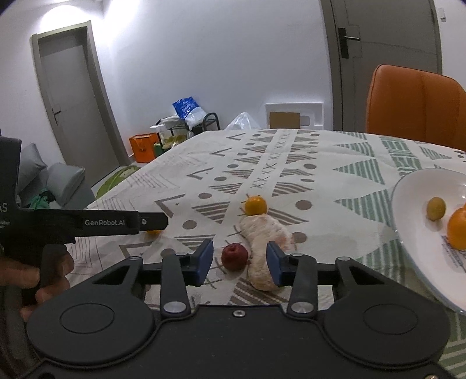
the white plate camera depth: 7 in
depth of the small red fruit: 7 in
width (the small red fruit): 1 in
